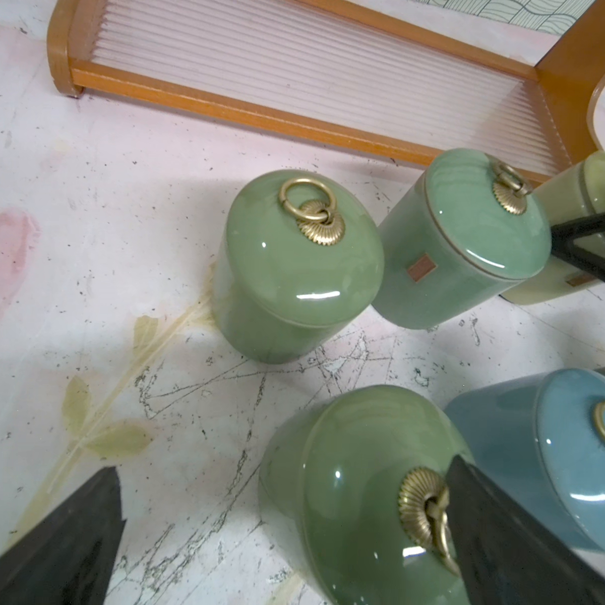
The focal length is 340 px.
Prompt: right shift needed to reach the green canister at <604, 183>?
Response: Yes.

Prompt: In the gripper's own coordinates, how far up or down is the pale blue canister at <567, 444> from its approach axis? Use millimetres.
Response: Down 29 millimetres.

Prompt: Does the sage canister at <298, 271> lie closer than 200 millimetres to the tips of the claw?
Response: Yes.

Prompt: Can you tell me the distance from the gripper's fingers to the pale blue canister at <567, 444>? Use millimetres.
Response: 128 millimetres.

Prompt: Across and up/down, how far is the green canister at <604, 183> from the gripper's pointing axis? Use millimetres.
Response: Right 196 millimetres, then up 50 millimetres.

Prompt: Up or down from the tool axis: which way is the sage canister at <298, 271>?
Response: Up.

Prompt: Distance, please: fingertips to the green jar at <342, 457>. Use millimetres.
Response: 26 millimetres.

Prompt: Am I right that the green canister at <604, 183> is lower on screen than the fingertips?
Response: No.

